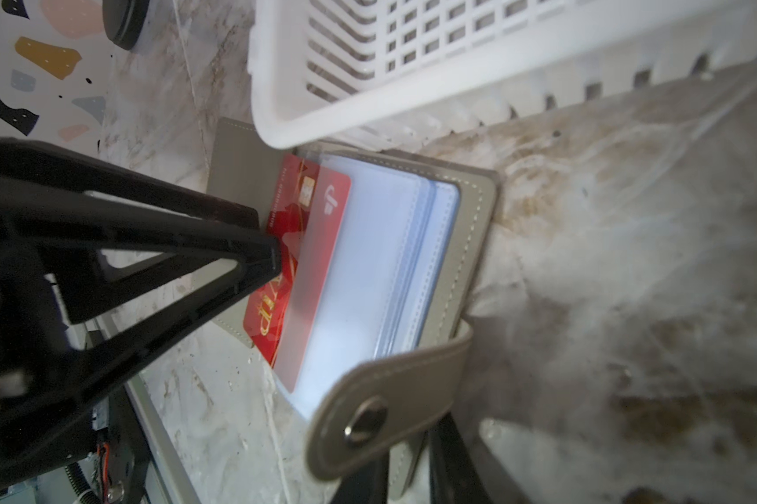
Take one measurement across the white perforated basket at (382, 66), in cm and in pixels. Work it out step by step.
Real size ≈ 12.6 cm
Edge pixels: (248, 66), (725, 66)
Apparent size = 725 − 248 = 477 px
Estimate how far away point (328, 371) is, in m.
0.112
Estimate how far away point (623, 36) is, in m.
0.042
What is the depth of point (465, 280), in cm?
9.2
